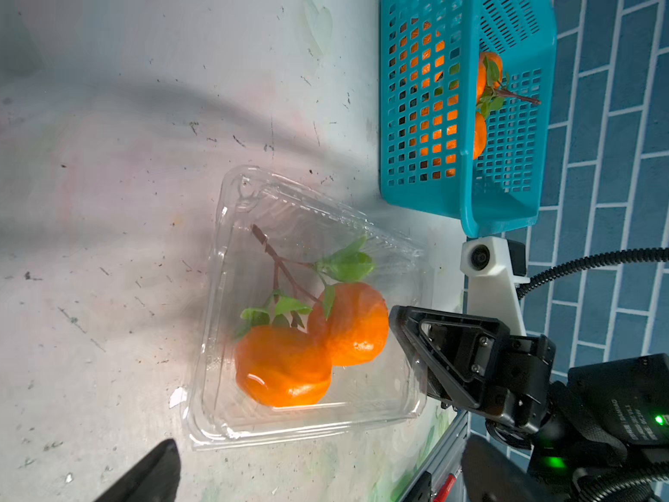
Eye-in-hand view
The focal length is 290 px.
(1) So is the teal basket at (467, 188) left of the fingers, or right of them?
Solution: My answer: right.
(2) As the gripper's camera sees it, which way, up or down, to aim at the teal basket at (467, 188)?
Solution: Up in the wrist-cam view.
(3) Along the approach direction, how far is the teal basket at (467, 188) past the fingertips?
Solution: 17.8 centimetres or so.
